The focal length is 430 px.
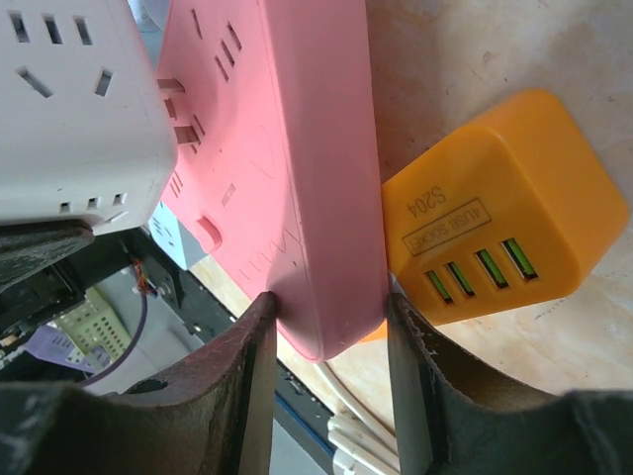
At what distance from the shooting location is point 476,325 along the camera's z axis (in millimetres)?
174

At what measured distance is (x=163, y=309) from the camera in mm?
552

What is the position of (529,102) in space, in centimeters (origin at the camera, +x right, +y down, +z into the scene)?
(5.3, -3.3, 10.1)

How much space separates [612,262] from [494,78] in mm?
64

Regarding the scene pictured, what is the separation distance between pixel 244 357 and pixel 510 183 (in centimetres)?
7.0

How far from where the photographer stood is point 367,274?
0.430ft

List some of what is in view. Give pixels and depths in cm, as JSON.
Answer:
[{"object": "cube", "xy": [40, 119], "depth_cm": 9.7}, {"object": "orange USB charger", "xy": [505, 207], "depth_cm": 9.8}, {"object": "pink strip", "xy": [277, 168], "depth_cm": 11.2}]

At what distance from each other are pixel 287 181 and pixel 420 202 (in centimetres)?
3.7

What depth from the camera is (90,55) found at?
0.11 metres

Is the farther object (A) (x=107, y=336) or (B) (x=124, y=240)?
(A) (x=107, y=336)

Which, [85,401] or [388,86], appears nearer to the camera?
[85,401]

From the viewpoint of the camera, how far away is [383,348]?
0.783 ft

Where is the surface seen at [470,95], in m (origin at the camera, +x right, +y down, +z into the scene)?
(0.046, -0.043, 0.125)

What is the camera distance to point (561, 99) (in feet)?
0.35

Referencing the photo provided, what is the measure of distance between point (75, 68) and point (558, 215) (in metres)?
0.12

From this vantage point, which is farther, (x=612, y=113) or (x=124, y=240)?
(x=124, y=240)

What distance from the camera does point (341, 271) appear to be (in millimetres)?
126

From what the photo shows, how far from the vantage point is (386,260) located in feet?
0.44
